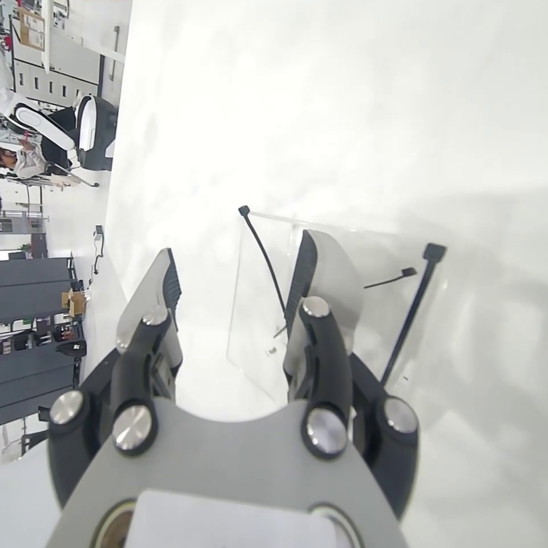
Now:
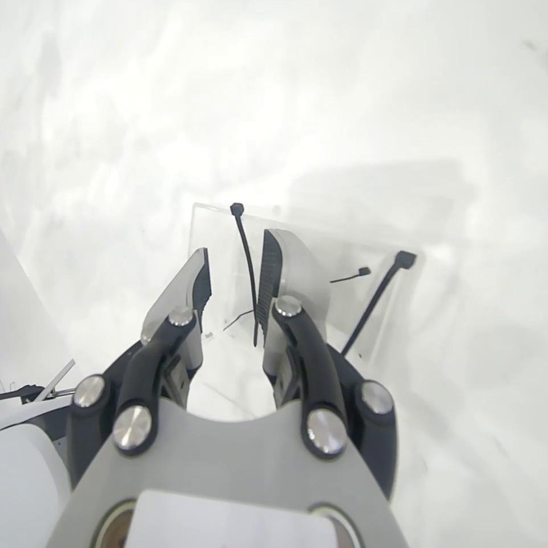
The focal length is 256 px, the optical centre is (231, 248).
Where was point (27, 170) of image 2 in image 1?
[132, 215]
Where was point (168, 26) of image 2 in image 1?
[235, 84]
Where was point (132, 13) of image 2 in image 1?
[209, 82]
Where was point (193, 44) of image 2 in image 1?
[254, 91]
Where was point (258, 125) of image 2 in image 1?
[313, 143]
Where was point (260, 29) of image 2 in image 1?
[310, 65]
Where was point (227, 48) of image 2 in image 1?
[282, 87]
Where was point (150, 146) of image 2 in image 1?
[221, 180]
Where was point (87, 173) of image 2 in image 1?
[172, 210]
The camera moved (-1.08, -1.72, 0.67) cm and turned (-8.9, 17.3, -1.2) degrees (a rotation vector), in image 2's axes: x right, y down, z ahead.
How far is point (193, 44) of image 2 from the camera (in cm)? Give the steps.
Match in image 1: (254, 91)
Lens distortion: small
With the camera's turn undone = (254, 91) rotated by (8.9, -17.3, 1.2) degrees = (178, 26)
Disparity in y = 26 − 44 = -18 px
Pixels from centre = 26 − 248 = -222 px
Depth = (focal length × move down − pixels from centre × move ahead) ÷ disparity = (256 × (-1.72) − (-222) × 0.67) ÷ (-18) = (-440.32 − (-148.74)) ÷ (-18) = -291.58 ÷ (-18) = 16.2 cm
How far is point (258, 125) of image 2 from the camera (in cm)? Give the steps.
Match in image 1: (313, 143)
Lens distortion: small
With the camera's turn undone = (313, 143) rotated by (8.9, -17.3, 1.2) degrees = (239, 101)
Disparity in y = 101 − 125 = -24 px
Pixels from centre = 101 − 248 = -147 px
Depth = (focal length × move down − pixels from centre × move ahead) ÷ disparity = (256 × (-1.72) − (-147) × 0.67) ÷ (-24) = (-440.32 − (-98.49)) ÷ (-24) = -341.83 ÷ (-24) = 14.2 cm
